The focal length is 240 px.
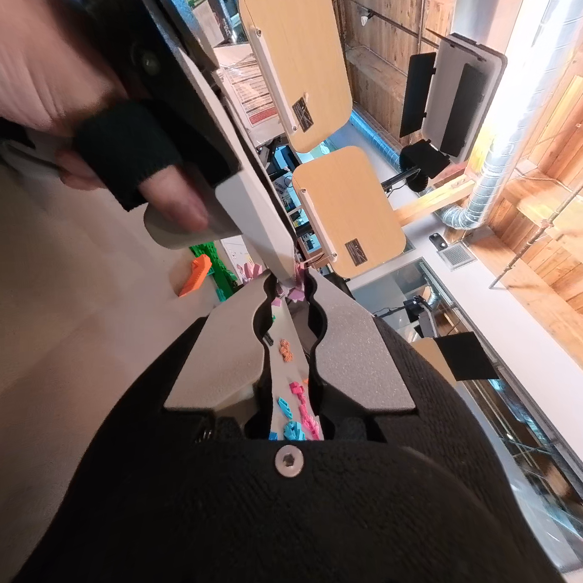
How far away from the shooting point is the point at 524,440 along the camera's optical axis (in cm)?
297.2

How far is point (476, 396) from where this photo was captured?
3370 mm

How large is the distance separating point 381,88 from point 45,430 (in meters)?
6.368

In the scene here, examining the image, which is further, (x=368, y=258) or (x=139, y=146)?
(x=368, y=258)

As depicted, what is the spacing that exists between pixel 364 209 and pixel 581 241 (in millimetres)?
3033

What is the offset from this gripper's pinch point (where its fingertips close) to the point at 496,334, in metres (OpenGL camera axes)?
(2.802, -0.605, -3.188)

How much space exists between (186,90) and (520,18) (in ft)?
9.823

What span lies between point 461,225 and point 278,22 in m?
3.360

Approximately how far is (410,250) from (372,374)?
182.85 inches

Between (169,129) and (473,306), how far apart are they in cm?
441.3

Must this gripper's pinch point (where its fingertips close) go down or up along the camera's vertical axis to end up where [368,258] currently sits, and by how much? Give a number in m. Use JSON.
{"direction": "up", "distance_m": 0.079}

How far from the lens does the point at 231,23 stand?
1270 mm

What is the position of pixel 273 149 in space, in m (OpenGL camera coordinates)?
(-0.061, 0.473, -0.817)

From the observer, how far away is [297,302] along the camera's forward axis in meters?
0.736

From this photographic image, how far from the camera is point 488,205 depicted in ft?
8.631

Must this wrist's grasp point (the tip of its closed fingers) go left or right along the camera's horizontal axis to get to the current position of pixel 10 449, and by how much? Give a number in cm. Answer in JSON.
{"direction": "left", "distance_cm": 9.2}

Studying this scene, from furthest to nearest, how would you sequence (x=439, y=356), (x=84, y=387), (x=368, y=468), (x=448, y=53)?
1. (x=439, y=356)
2. (x=448, y=53)
3. (x=84, y=387)
4. (x=368, y=468)

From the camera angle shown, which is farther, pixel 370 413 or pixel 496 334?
pixel 496 334

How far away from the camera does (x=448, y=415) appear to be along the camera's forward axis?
6.2cm

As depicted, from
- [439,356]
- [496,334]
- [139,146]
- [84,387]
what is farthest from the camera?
[496,334]

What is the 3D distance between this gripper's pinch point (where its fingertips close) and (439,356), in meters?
1.698

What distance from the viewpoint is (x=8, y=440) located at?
81 millimetres

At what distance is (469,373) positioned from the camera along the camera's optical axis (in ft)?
4.712

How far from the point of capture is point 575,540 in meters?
2.495

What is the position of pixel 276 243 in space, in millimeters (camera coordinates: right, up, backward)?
(-7, 23, -115)

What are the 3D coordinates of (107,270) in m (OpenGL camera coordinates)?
(-0.113, 0.013, -0.150)

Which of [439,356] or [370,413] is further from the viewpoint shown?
[439,356]
